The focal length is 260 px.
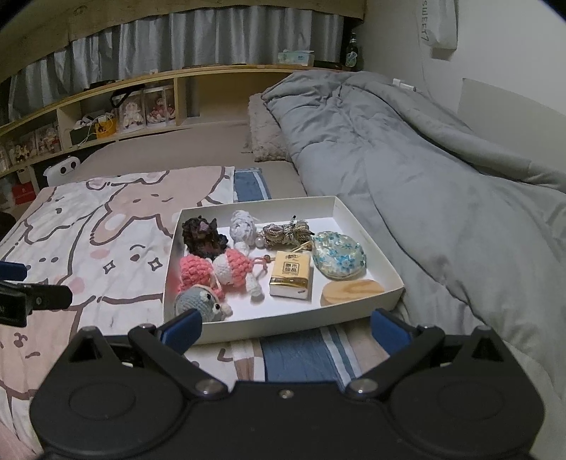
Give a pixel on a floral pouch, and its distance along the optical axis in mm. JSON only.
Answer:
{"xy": [337, 256], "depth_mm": 406}

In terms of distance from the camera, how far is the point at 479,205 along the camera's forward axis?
0.35m

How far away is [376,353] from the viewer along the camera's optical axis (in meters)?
0.31

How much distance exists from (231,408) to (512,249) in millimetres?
380

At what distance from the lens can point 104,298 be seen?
1.118ft

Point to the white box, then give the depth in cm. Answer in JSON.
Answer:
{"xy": [369, 252], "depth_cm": 41.8}

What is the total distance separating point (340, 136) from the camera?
2.265 ft

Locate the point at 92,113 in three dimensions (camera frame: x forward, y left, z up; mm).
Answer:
(1068, 1152, 772)

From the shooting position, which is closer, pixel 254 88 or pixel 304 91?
pixel 304 91

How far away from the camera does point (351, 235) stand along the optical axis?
0.48m

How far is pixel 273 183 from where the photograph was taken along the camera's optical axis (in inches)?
28.61

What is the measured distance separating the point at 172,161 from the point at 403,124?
0.78m

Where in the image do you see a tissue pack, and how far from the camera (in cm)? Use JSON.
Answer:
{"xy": [291, 279], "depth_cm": 36.7}

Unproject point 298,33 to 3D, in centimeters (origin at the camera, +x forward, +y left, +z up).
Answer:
(113.8, -5.3, 120.6)

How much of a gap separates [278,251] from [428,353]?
1.149 ft

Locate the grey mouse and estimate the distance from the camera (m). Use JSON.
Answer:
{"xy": [201, 301], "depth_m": 0.300}

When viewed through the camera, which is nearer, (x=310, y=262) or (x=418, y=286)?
(x=418, y=286)

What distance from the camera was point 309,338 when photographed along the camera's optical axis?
0.33 meters

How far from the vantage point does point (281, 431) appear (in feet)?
0.14

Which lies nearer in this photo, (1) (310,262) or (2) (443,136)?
(1) (310,262)

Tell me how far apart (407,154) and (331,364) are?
467 millimetres
